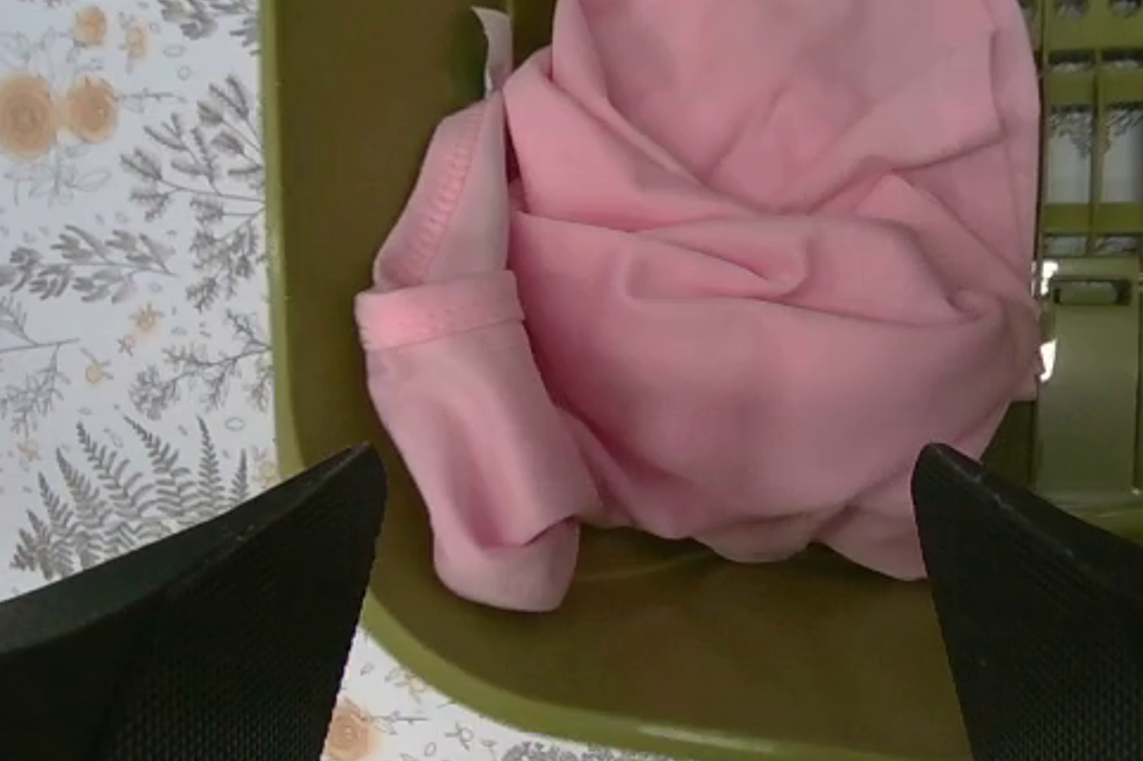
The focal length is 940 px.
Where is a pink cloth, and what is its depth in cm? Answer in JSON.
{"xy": [757, 240], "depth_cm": 25.2}
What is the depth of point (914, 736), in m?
0.186
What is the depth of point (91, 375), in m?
0.443
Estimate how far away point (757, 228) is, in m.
0.254
